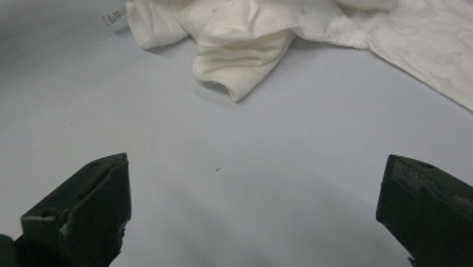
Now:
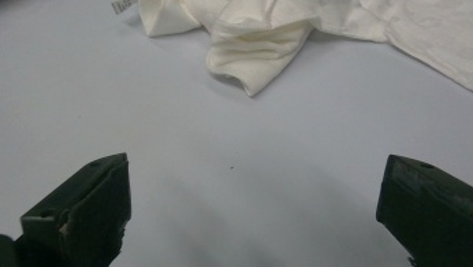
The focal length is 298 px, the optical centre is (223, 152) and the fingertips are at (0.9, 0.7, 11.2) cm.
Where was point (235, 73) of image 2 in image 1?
[221, 80]
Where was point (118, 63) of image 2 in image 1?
[109, 72]
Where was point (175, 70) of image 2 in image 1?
[164, 78]
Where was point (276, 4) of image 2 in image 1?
[259, 15]
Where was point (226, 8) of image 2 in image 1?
[211, 20]
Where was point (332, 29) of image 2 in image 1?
[315, 36]
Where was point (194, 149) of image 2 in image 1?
[184, 153]
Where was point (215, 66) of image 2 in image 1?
[201, 73]
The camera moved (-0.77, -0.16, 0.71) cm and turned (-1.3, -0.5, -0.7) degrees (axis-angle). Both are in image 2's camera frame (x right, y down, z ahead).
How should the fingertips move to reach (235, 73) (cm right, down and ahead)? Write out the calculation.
In image 1: (221, 80)
Lens distortion: small, but the shift is too small to rely on once the turn is undone
Depth ≈ 20.7 cm
Right of the camera = (x - centre x) * depth / focal length = (235 - 223) * 20.7 / 298 = 0.8 cm
Down from the camera = (y - centre y) * depth / focal length = (73 - 152) * 20.7 / 298 = -5.5 cm
From the fingertips = (right, down, depth) - fingertips = (0.8, -5.5, 20.7) - (0.9, 0.7, 11.2) = (-0.1, -6.2, 9.5) cm
Is that point where the fingertips would close? no
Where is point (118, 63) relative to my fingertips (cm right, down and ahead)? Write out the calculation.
In image 1: (109, 72)
Lens distortion: small
With the camera's turn undone = (109, 72) rotated by (1.3, 0.5, 0.7) degrees = (112, 64)
Parallax in x = 112 - 118 = -6 px, too small to triangulate
Depth ≈ 25.3 cm
Right of the camera = (x - centre x) * depth / focal length = (118 - 223) * 25.3 / 298 = -8.9 cm
Down from the camera = (y - centre y) * depth / focal length = (63 - 152) * 25.3 / 298 = -7.6 cm
From the fingertips = (right, down, depth) - fingertips = (-8.9, -7.6, 25.3) - (0.9, 0.7, 11.2) = (-9.8, -8.3, 14.1) cm
Is that point where the fingertips would close? no
